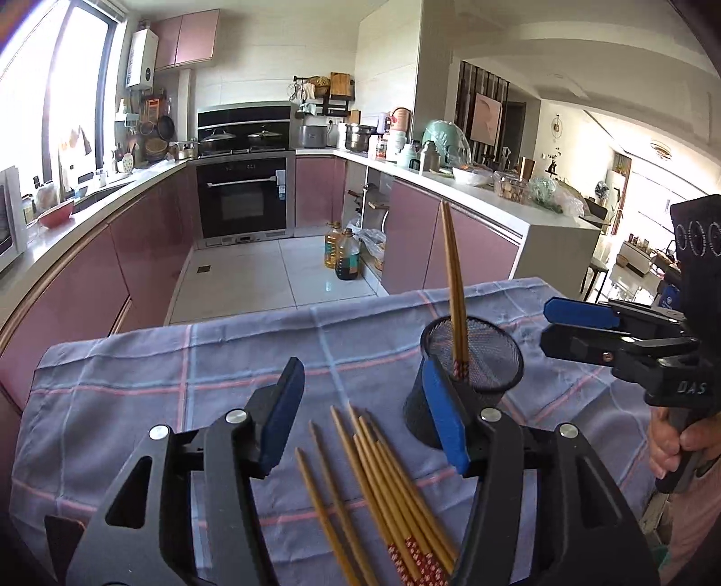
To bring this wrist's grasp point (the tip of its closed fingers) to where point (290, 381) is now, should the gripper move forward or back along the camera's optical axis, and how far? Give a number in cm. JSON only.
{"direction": "back", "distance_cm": 2.7}

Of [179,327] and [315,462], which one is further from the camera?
[179,327]

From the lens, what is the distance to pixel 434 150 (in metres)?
1.255

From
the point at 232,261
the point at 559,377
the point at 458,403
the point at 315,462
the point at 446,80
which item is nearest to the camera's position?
the point at 458,403

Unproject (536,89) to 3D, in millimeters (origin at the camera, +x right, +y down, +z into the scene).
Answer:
(2730, -3171, 2831)

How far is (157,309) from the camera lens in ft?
3.699

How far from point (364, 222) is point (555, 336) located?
1.767m

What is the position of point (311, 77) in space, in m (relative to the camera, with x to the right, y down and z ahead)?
(-0.498, -2.079, 2.071)

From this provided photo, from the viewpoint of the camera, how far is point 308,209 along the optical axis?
2.326 meters

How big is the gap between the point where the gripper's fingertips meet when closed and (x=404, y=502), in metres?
0.147

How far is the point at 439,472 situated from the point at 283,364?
19.7 centimetres

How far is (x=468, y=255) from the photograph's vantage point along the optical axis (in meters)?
0.899

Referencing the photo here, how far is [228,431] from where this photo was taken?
7.0 centimetres

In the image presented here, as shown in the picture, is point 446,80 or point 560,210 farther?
point 446,80

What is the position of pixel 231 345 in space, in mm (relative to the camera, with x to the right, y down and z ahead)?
(-155, 64, 299)

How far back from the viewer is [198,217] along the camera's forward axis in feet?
6.386

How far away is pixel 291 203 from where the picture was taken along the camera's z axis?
223.7 centimetres

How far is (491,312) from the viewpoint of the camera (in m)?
0.408

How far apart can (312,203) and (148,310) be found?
1.658 meters

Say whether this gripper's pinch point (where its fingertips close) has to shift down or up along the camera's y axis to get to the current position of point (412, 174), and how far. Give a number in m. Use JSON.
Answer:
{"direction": "up", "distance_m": 0.548}

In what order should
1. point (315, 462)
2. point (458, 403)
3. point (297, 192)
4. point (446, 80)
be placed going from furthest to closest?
point (297, 192)
point (446, 80)
point (315, 462)
point (458, 403)

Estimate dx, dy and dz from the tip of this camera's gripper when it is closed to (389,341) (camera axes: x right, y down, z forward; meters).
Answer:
(0.033, 0.028, 0.210)

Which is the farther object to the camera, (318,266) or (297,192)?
(297,192)

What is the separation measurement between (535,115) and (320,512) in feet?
17.160

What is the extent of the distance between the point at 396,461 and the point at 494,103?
417.4 centimetres

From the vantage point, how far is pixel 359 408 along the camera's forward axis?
258 mm

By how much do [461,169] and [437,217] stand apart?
25.4 centimetres
